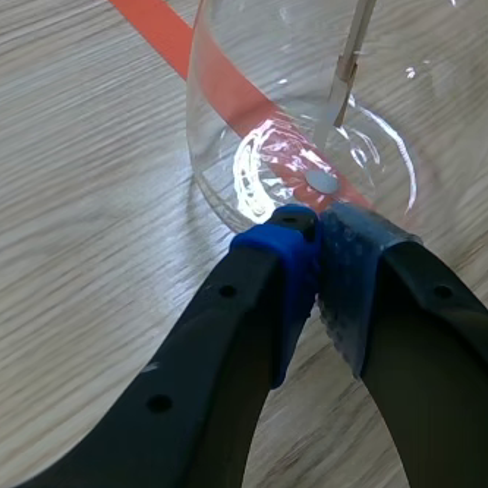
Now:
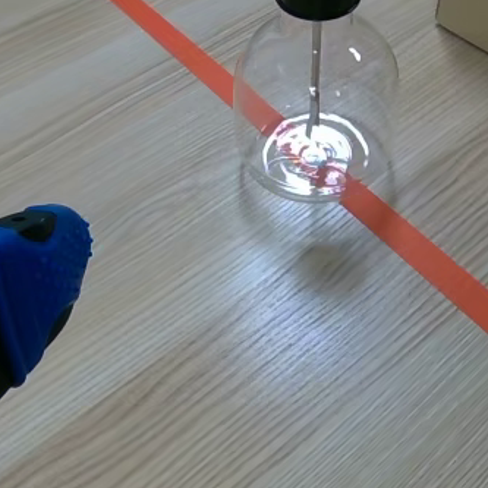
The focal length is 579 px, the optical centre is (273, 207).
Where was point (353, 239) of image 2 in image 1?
hidden
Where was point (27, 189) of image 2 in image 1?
out of view
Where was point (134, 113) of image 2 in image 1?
[7, 67]
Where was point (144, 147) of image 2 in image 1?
[18, 129]
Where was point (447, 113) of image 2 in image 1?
out of view
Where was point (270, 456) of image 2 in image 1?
out of view
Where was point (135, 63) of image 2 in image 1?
out of view
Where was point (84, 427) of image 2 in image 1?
out of view
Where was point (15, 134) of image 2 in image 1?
out of view
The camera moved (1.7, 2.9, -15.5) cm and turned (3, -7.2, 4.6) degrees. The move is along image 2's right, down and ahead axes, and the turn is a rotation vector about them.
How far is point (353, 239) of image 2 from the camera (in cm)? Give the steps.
Match in image 1: hidden, so can't triangulate
Depth by eye ~ 32.4 cm
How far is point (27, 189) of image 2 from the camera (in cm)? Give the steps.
Match in image 1: out of view, so can't triangulate
Depth by eye ~ 36.0 cm
